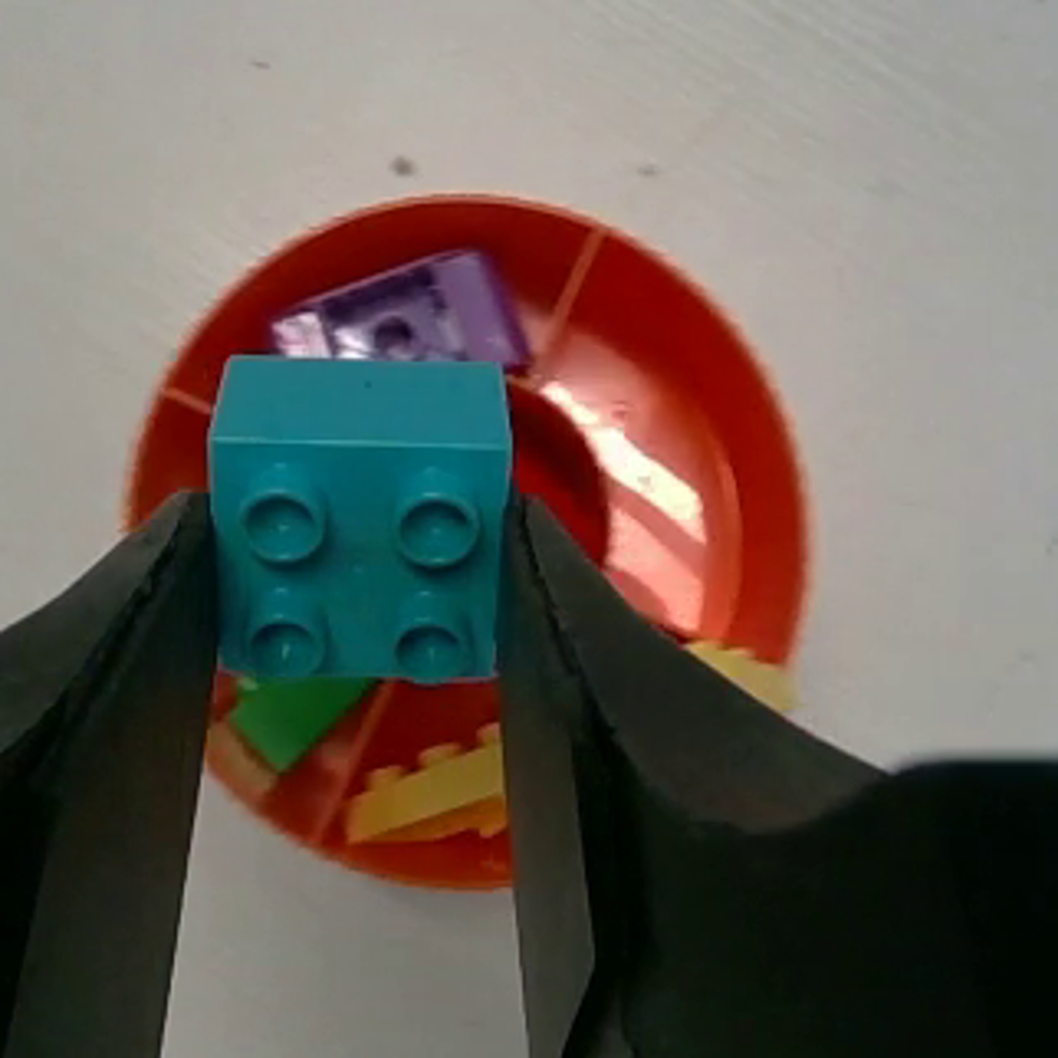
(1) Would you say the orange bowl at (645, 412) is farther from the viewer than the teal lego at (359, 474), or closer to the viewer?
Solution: farther
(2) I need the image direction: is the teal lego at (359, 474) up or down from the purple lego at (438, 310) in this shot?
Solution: down
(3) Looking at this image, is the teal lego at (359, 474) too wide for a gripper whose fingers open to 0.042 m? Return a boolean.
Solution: false
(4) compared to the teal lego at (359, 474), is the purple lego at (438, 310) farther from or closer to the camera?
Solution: farther
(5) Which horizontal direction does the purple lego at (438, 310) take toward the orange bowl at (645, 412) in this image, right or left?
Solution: right
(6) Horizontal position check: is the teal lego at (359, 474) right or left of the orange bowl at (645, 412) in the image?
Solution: left
